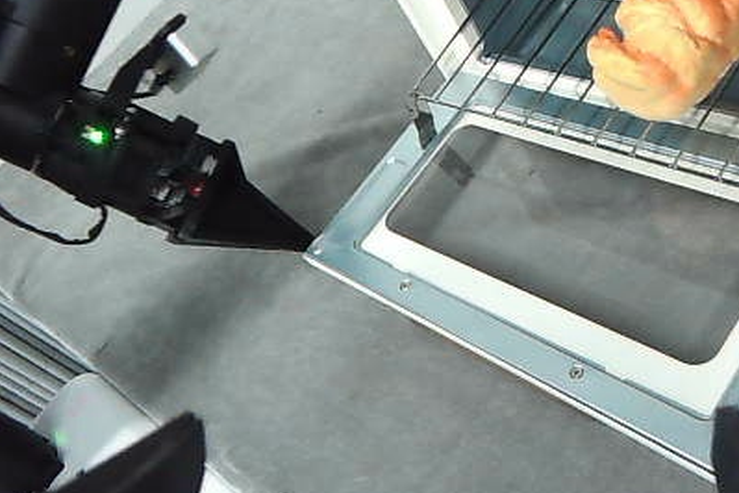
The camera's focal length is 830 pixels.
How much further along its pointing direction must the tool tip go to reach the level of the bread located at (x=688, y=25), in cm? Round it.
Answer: 29 cm
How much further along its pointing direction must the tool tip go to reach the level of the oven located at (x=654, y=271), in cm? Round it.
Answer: 31 cm
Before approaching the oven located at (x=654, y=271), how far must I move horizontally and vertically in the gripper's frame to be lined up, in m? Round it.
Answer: right by 0.11 m and down by 0.11 m
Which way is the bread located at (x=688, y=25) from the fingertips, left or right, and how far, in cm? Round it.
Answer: right by 10 cm
